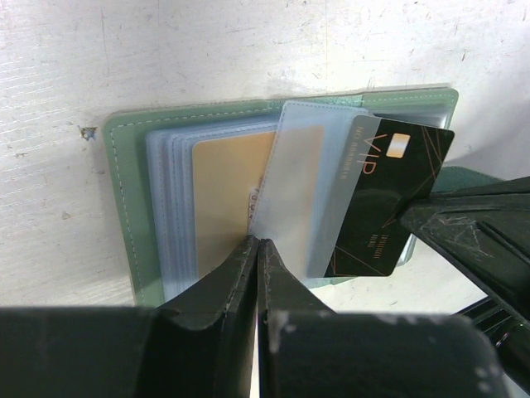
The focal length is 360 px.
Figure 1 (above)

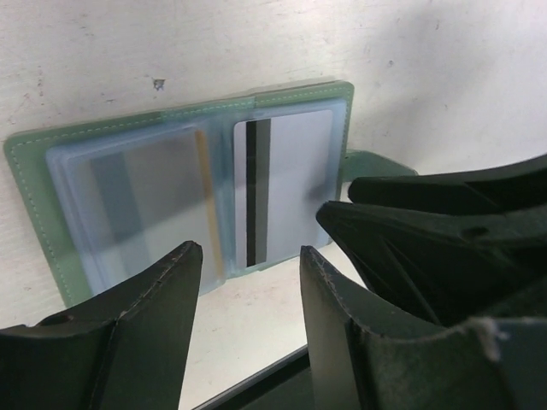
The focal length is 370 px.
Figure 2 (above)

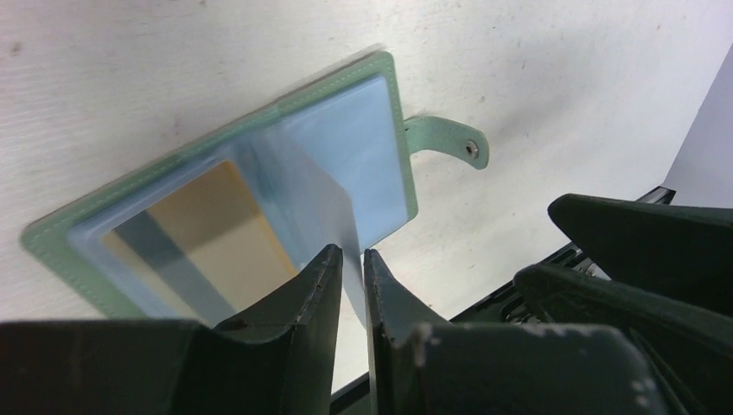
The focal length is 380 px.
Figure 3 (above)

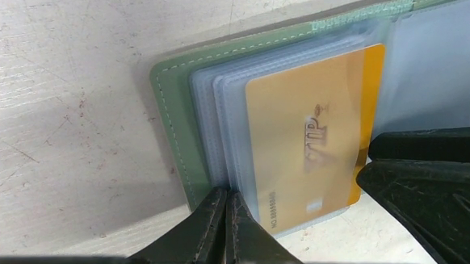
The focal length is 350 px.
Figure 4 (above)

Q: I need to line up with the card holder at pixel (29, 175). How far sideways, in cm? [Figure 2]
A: Approximately 8.4 cm to the left.
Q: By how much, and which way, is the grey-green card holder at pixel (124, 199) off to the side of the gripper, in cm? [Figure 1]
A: Roughly 4.8 cm to the left.
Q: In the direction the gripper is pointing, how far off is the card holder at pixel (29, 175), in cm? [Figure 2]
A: Close to 1.7 cm.
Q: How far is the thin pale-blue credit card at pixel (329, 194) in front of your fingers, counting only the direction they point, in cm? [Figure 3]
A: 2.1 cm or so.
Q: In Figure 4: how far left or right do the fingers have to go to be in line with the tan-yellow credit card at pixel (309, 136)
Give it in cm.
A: 3.4 cm to the right, roughly.
